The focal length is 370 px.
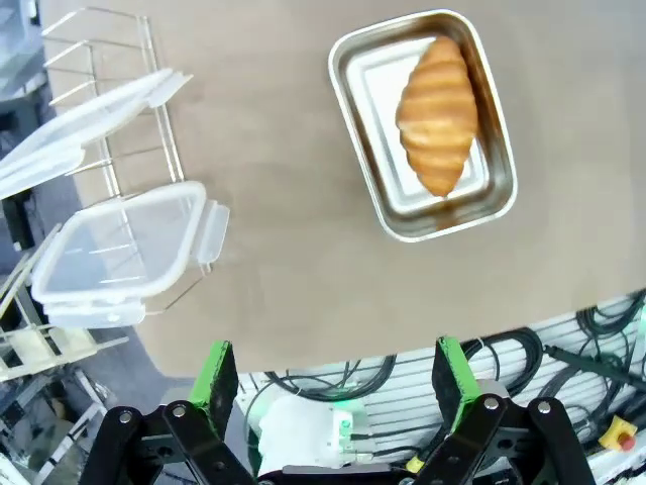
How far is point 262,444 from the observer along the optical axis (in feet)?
1.892

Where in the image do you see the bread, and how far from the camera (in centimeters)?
[436, 113], 28.6 centimeters

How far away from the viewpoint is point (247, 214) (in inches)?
15.05

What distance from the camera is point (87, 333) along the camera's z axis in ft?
5.069

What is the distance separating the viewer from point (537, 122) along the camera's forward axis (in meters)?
0.311

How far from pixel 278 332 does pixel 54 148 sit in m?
0.319

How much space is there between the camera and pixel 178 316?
44.4 cm

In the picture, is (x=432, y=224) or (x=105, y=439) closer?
(x=105, y=439)

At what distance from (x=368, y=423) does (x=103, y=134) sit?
65.9cm

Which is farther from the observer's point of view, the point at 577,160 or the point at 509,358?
the point at 509,358

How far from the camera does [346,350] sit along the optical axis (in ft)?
1.416

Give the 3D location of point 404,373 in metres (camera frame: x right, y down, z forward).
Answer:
(0.145, 0.226, 0.607)

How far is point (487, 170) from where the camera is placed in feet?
1.064

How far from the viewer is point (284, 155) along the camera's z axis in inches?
13.99

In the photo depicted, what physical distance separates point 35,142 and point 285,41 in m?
0.274

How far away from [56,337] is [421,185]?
1.848m

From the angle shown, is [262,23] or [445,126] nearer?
[445,126]

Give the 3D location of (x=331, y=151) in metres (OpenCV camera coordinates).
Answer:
(0.009, -0.091, 0.349)
